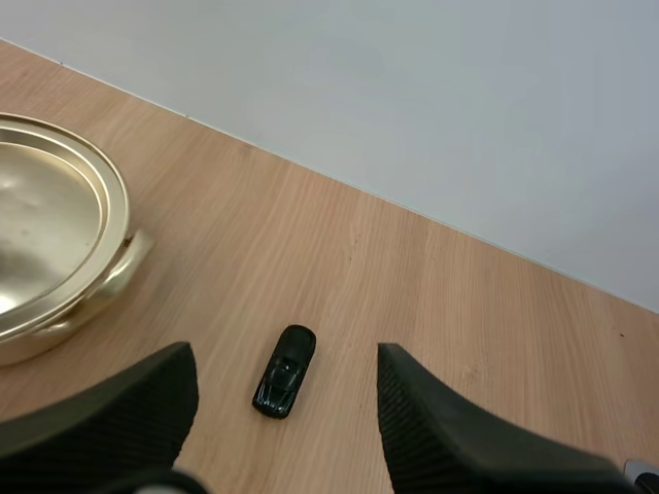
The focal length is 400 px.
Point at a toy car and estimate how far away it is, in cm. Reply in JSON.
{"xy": [285, 376], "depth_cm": 27.8}
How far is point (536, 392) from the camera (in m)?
0.355
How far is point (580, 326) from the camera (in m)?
0.420
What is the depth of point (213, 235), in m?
0.351
